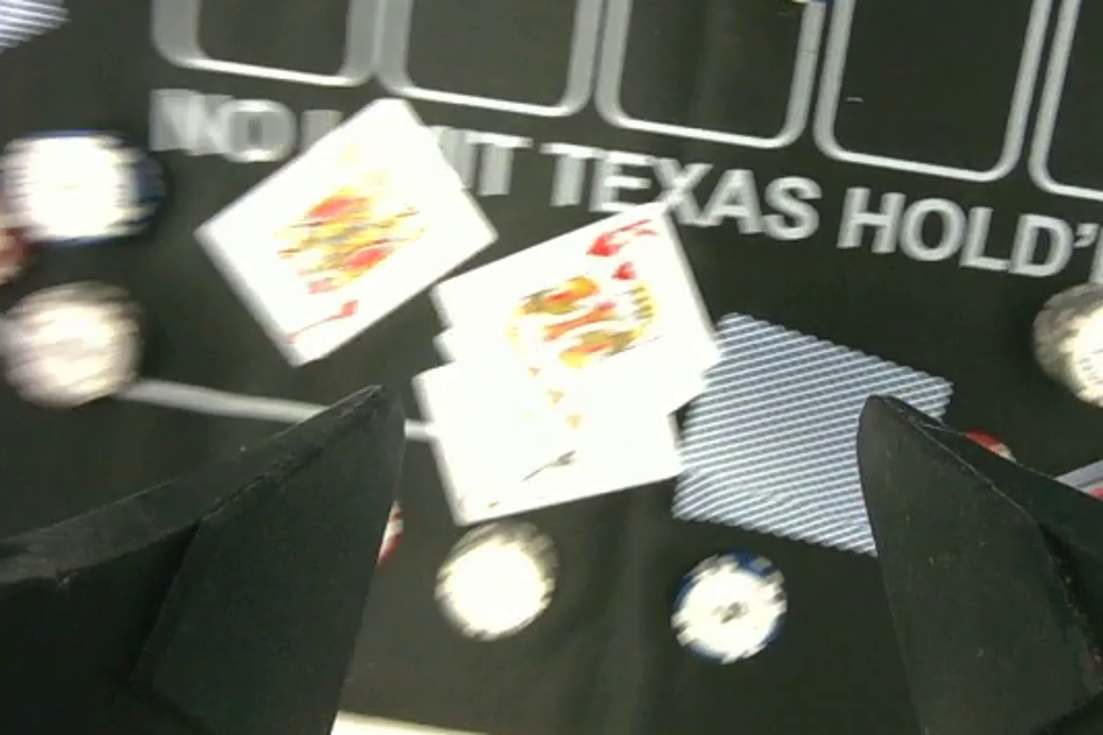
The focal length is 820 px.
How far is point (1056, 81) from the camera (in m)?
0.29
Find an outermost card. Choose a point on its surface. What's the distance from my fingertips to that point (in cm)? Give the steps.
Where the fingertips would meet: at (631, 410), depth ≈ 14.9 cm
Outermost card: at (369, 216), depth ≈ 30.2 cm
Ahead = object depth - fingertip depth = 30.2 - 14.9 = 15.3 cm
Right of the fingertips ≈ -10.0 cm
Down from the fingertips ≈ -5.3 cm
Total distance = sqrt(ahead^2 + right^2 + down^2) = sqrt(15.3^2 + (-10.0)^2 + (-5.3)^2) = 19.0 cm
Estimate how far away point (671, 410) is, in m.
0.31
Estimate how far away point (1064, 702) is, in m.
0.08
